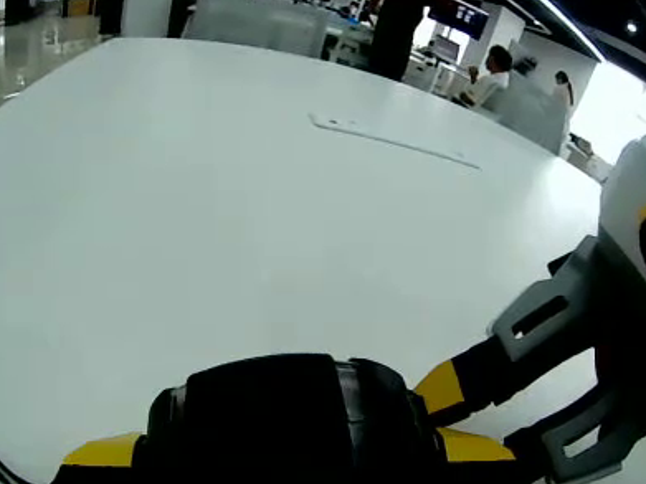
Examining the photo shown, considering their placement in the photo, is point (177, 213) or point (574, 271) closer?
point (574, 271)

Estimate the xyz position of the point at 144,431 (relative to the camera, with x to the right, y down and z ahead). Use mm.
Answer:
(-77, 82, 121)

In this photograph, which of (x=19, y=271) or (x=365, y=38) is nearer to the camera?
(x=19, y=271)

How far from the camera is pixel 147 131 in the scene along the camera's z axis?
32.6cm

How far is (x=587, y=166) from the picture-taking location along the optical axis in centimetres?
398.5

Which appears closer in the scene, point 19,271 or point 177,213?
point 19,271

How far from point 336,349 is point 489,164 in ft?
1.872

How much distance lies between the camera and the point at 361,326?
209 mm

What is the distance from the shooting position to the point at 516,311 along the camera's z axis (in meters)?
0.137

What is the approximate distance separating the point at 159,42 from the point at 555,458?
1000 mm

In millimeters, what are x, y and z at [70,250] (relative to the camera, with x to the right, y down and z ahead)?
(-160, 2, 181)

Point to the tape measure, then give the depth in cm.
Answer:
[289,458], 6.4 cm

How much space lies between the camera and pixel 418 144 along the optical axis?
53.7 centimetres

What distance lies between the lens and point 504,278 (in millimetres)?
308

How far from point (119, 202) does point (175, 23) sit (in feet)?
16.564

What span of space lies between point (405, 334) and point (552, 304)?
10.5 cm

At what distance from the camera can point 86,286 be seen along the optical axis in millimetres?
167

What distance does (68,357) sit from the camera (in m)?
0.132
